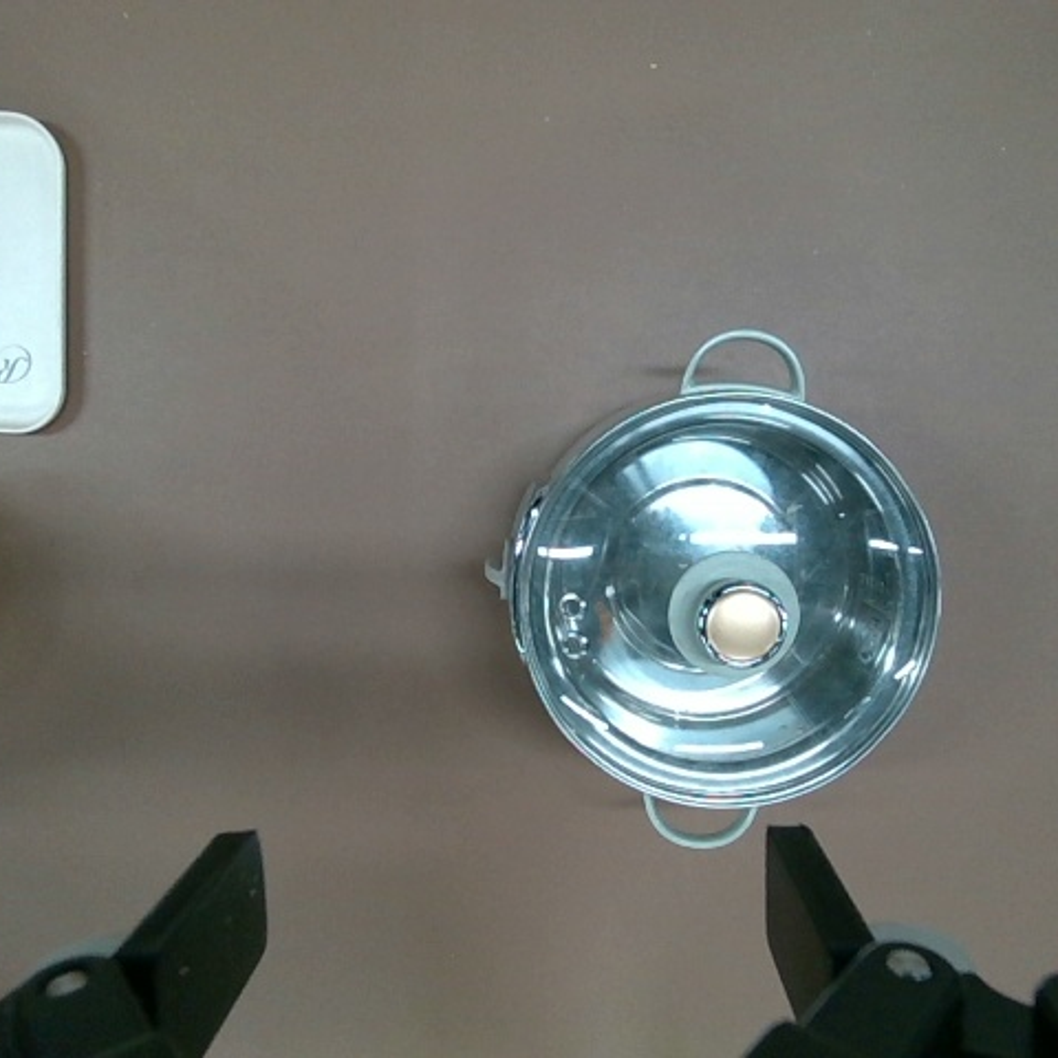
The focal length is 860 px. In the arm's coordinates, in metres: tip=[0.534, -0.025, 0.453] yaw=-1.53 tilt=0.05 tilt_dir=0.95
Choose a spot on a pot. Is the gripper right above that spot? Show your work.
Pot: at (715, 578)
Where the gripper would land: (569, 582)
Gap right in the picture ≈ 0.077 m
Gap up in the picture ≈ 0.010 m
Picture right, in the arm's axes = (cos(yaw), sin(yaw)) = (cos(-1.53), sin(-1.53)) = (0.041, -0.999)
Picture up, in the arm's axes = (-sin(yaw), cos(yaw)) = (0.999, 0.041)
Move = gap right × picture right + gap up × picture up = 0.077 × (0.041, -0.999) + 0.010 × (0.999, 0.041) = (0.013, -0.077) m
Goal = tip + move = (0.534, -0.025) + (0.013, -0.077) = (0.547, -0.102) m
Length of the move = √(0.013² + (-0.077)²) = 0.078 m
Lined up (within 0.02 m)? 0.078 ≥ 0.02, so no
